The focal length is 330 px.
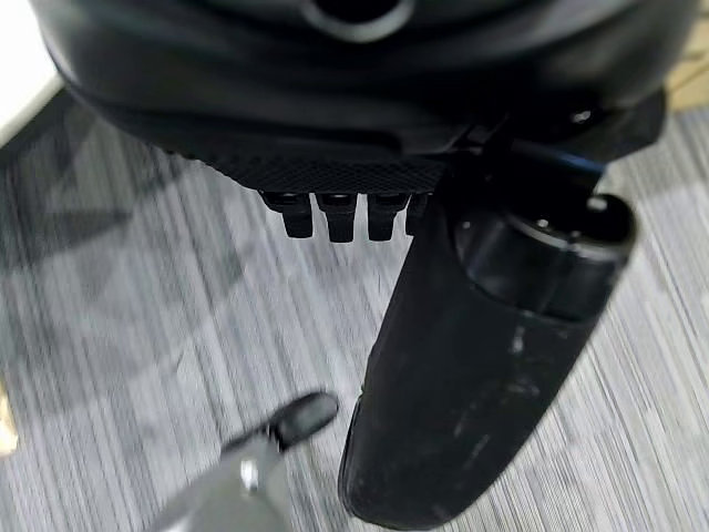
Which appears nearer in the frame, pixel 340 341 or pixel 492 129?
pixel 492 129

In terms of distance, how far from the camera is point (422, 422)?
0.207 feet

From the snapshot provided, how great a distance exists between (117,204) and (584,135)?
770 millimetres

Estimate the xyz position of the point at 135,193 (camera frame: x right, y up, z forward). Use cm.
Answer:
(-44.6, 16.4, 63.0)

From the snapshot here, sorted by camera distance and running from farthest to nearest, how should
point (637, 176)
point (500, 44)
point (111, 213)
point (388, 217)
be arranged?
1. point (637, 176)
2. point (111, 213)
3. point (388, 217)
4. point (500, 44)

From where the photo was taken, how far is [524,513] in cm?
65.0

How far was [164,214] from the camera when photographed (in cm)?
63.5

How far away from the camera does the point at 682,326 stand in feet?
2.757

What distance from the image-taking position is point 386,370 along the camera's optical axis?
0.213 ft

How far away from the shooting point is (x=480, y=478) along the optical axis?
6.7 cm

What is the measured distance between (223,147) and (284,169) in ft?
0.042

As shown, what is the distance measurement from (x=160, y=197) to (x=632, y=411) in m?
1.082

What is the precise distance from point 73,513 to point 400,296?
790 mm

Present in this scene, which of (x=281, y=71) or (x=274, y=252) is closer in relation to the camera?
(x=281, y=71)

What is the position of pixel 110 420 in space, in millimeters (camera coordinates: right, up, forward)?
(-450, -239, 573)

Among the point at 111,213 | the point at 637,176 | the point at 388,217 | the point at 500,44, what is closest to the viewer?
the point at 500,44

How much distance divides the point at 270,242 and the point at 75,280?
340 mm

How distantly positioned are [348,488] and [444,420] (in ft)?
0.126

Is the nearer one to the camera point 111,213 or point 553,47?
point 553,47

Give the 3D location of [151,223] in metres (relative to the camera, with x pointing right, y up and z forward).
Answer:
(-0.415, 0.108, 0.628)

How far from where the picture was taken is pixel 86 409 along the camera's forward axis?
569mm

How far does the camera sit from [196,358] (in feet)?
2.000

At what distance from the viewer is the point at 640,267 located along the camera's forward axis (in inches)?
33.12
